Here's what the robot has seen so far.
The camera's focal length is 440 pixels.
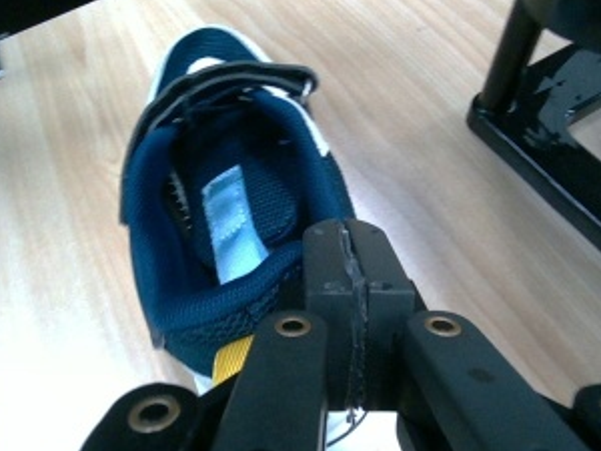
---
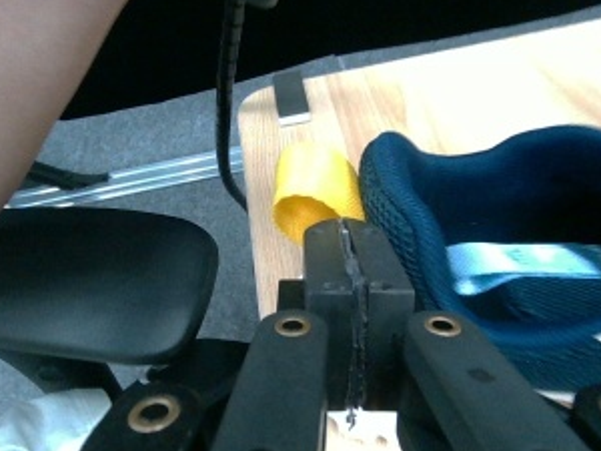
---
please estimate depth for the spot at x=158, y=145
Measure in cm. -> 122.7cm
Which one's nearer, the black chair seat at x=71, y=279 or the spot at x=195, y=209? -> the black chair seat at x=71, y=279
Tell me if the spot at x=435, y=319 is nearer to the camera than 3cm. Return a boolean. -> false
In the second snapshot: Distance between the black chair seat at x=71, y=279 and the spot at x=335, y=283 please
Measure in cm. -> 21.1cm
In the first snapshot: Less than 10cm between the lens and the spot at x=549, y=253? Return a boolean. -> false
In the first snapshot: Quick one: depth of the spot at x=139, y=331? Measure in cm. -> 20.5cm
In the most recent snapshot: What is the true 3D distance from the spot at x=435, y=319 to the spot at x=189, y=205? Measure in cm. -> 106.4cm
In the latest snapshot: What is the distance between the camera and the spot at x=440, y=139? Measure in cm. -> 25.4cm
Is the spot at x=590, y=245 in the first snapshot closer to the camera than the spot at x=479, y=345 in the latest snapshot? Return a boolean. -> false
